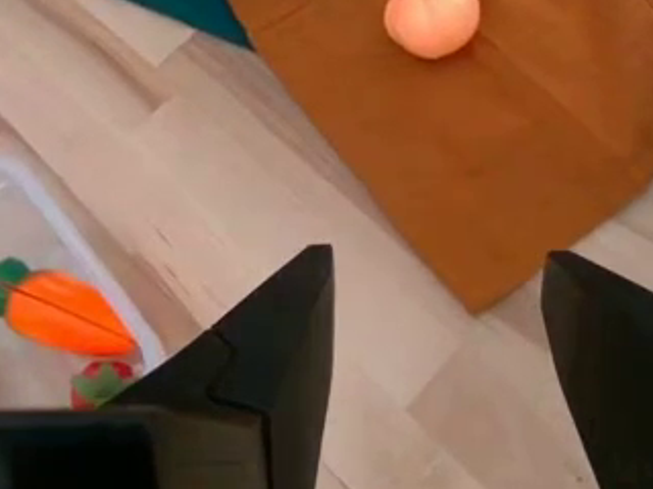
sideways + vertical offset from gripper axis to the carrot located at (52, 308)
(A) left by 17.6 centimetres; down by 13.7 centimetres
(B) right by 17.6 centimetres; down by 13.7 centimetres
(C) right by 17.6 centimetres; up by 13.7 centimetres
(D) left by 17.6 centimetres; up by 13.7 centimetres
A
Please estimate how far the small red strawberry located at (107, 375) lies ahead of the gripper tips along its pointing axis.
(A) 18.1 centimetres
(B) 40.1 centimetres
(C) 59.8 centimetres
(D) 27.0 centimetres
A
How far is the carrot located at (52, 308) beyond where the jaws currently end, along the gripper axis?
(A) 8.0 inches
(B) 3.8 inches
A
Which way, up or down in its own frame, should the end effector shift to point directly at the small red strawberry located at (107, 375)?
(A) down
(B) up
A
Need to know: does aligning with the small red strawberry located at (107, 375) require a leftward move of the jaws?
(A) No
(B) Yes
B
